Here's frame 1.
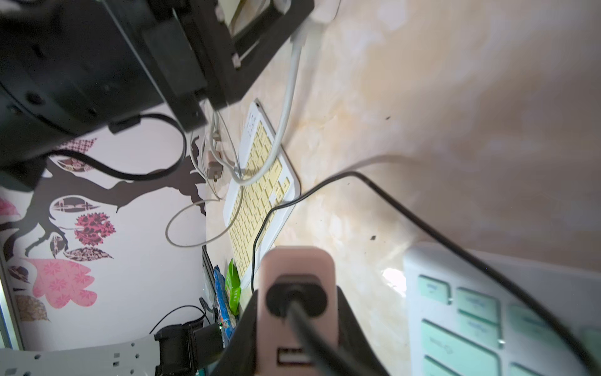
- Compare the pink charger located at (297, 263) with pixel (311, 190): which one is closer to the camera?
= pink charger located at (297, 263)
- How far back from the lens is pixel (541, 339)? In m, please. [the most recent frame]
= 0.075
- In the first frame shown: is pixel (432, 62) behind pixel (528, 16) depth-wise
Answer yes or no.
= yes
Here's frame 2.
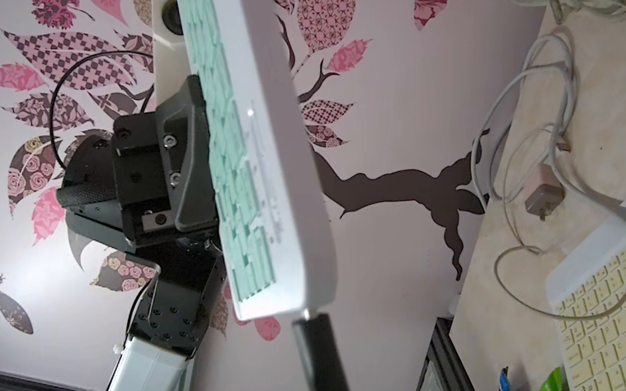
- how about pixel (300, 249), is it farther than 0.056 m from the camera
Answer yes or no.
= yes
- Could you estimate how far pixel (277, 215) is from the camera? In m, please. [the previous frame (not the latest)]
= 0.238
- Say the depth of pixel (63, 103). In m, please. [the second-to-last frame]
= 0.104
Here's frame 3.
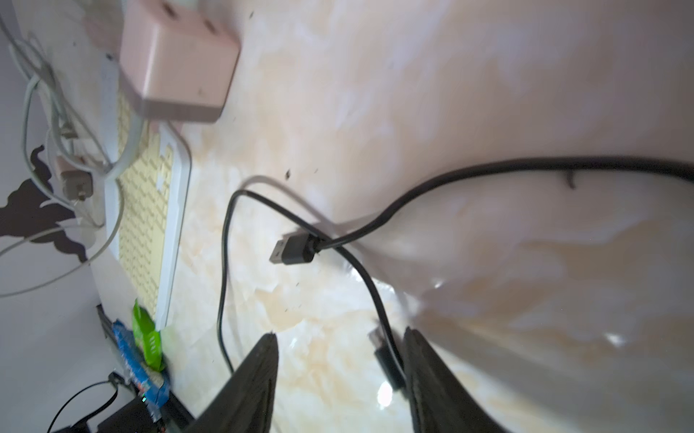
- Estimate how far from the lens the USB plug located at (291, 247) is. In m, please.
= 0.120
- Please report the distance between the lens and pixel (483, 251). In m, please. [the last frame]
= 0.080
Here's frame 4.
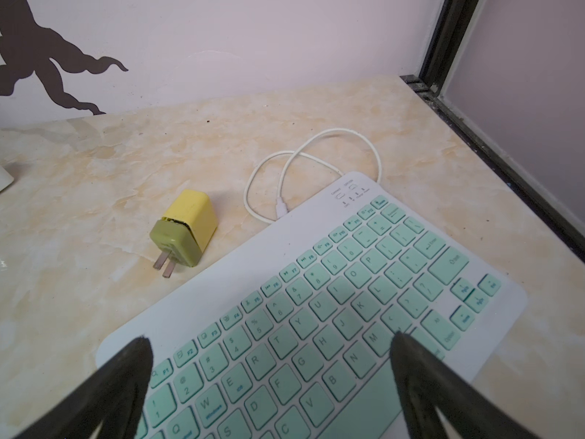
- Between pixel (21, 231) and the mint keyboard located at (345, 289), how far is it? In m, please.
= 0.320
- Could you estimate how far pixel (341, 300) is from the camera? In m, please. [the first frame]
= 0.084
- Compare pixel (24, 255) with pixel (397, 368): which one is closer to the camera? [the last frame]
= pixel (397, 368)
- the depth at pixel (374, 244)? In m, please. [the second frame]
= 0.796
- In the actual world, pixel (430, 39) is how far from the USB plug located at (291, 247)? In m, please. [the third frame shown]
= 0.096
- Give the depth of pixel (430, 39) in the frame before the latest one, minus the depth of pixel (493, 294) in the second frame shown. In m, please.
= -0.542
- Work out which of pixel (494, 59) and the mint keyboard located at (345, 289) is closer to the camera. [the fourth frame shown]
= mint keyboard located at (345, 289)
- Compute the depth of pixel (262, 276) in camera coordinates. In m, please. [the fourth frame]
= 0.196
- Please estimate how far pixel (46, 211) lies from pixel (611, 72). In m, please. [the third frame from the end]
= 0.847
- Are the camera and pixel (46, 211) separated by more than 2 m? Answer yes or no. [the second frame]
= no
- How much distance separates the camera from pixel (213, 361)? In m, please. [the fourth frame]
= 0.160
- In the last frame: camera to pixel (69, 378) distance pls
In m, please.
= 0.153
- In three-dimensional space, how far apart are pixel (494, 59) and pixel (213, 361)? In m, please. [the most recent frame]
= 0.464
